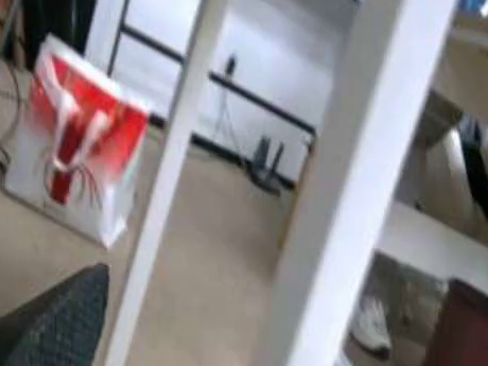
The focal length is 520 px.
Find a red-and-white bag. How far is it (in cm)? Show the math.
Location: (76, 154)
Endpoints: (20, 126), (139, 158)
Span in pixels = sqrt((139 - 20)^2 + (158 - 126)^2) = 123 px
Physical span: about 30.2 cm
Depth = focal length * physical span / span in pixels = 520 * 30.2 / 123 = 127.7 cm
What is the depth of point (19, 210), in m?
1.319
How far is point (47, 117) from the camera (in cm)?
130.2
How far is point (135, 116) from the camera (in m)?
1.325
